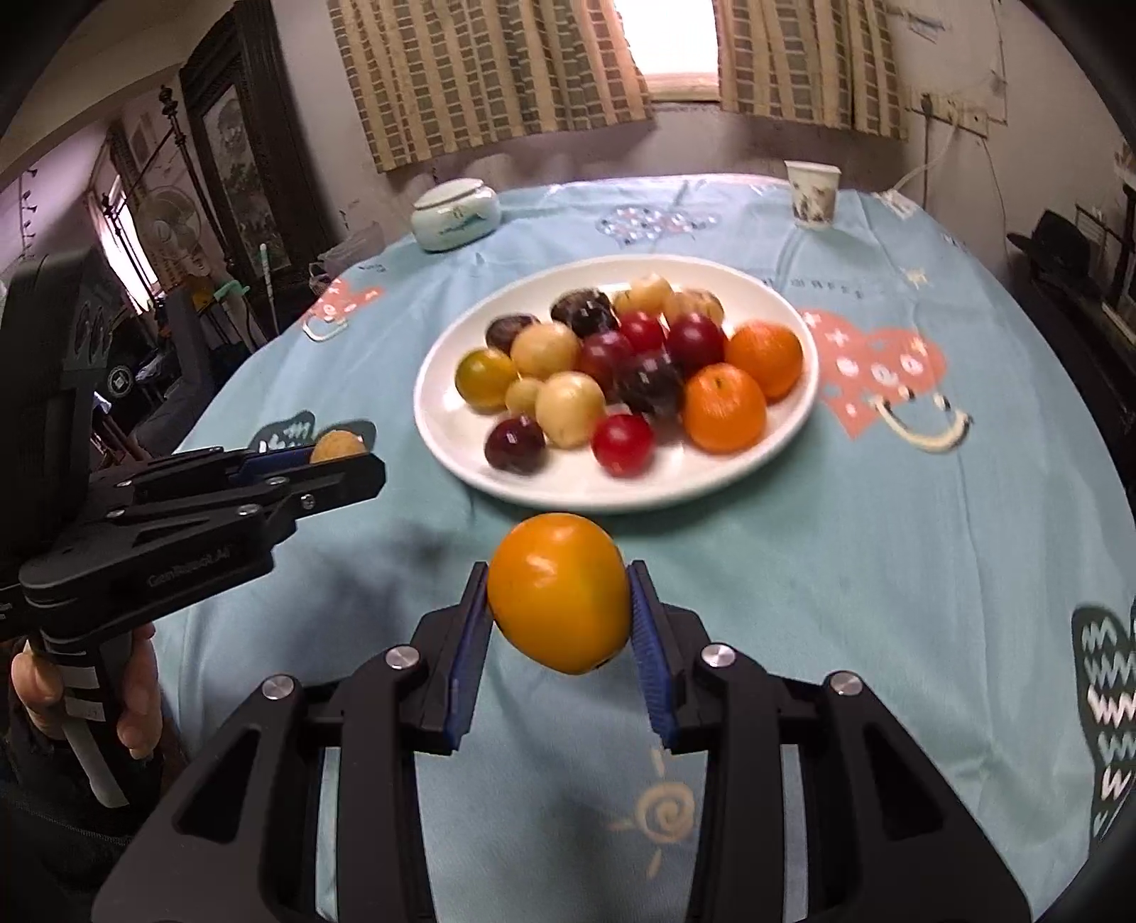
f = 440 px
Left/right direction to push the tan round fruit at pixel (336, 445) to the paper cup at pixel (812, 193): right.
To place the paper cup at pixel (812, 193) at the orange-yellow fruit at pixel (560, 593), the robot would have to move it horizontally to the left in the image.
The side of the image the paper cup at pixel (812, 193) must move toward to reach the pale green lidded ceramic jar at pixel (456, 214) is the left.
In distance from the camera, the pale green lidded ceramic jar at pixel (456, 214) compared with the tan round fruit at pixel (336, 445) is farther.
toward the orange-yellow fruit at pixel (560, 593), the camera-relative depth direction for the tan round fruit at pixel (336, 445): closer
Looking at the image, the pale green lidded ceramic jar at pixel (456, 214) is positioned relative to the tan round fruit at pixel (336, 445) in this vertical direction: up.
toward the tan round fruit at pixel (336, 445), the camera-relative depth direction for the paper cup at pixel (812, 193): closer
